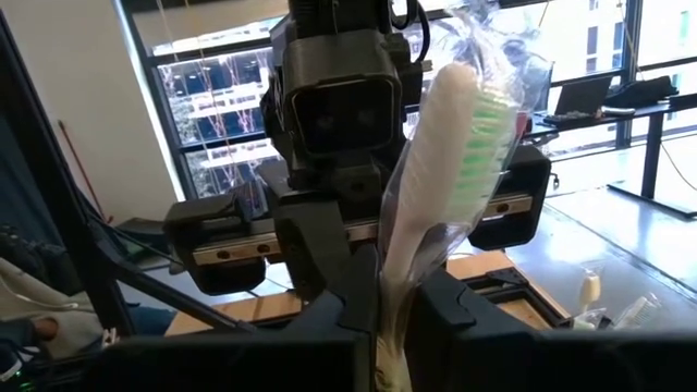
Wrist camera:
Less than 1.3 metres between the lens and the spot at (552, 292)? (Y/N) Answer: N.
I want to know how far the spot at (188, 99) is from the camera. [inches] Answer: 135.4 inches.
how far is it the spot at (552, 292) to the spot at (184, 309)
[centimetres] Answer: 201.8 centimetres.
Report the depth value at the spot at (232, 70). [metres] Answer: 3.415 metres.
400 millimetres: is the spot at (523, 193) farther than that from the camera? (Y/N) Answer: N.
